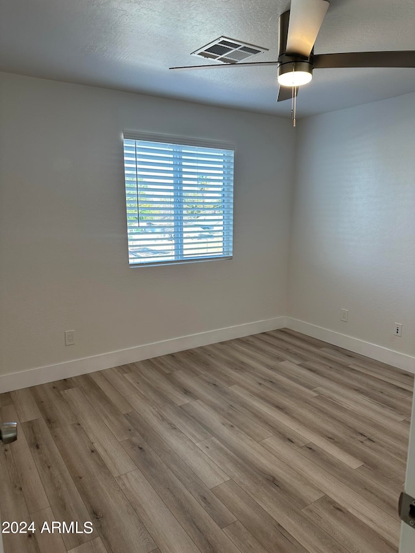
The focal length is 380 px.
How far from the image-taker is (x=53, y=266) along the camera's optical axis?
10.3 ft

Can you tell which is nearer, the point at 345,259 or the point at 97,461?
the point at 97,461

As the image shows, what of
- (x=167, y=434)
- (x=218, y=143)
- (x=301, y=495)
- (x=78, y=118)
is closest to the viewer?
(x=301, y=495)

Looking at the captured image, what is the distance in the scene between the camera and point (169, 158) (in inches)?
142

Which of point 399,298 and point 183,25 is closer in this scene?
point 183,25

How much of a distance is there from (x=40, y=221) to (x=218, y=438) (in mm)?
2135

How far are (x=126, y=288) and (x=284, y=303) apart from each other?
2124mm

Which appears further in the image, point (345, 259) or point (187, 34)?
point (345, 259)

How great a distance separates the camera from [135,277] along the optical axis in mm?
3564

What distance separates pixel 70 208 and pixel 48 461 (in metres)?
1.91

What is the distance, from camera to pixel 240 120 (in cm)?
400

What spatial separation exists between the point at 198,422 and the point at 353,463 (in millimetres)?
1026

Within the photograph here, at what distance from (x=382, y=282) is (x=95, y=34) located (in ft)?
10.2

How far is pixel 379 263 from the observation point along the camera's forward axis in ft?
12.0

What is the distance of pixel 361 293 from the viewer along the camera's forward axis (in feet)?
12.6

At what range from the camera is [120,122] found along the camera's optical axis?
329cm

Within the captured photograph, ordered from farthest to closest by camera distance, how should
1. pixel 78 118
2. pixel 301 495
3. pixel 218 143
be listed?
pixel 218 143, pixel 78 118, pixel 301 495

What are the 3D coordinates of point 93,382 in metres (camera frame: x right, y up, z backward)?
(-0.97, -0.91, -3.22)

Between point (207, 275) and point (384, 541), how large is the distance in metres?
2.75

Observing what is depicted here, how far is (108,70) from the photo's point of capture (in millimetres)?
2727

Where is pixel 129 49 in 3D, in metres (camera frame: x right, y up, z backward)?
(-0.48, 1.40, -2.33)

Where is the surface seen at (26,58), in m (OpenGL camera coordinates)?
(-1.19, 1.43, -2.47)

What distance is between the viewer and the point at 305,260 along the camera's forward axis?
176 inches
